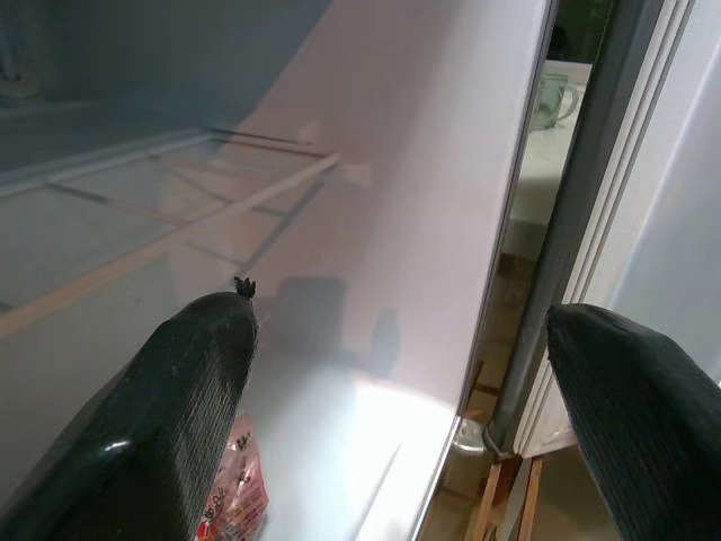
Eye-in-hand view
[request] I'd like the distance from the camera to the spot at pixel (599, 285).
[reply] ~10.7 in
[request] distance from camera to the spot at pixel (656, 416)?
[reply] ~2.6 in
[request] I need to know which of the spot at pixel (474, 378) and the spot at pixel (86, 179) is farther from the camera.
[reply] The spot at pixel (474, 378)
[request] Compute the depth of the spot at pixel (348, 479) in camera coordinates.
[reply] ~12.2 in
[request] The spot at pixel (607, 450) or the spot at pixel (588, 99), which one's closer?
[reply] The spot at pixel (607, 450)
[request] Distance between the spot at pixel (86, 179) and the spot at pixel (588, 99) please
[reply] ~11.2 in
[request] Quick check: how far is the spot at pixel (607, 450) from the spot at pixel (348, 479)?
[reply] ~10.3 in
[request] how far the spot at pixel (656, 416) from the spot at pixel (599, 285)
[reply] ~9.0 in
